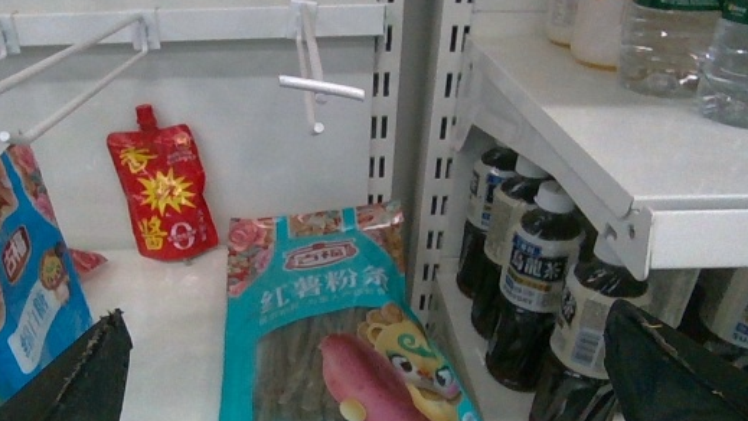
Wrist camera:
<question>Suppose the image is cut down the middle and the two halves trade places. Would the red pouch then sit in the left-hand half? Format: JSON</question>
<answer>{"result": "no"}</answer>
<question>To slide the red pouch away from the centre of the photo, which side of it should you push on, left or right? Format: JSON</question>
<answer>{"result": "right"}</answer>
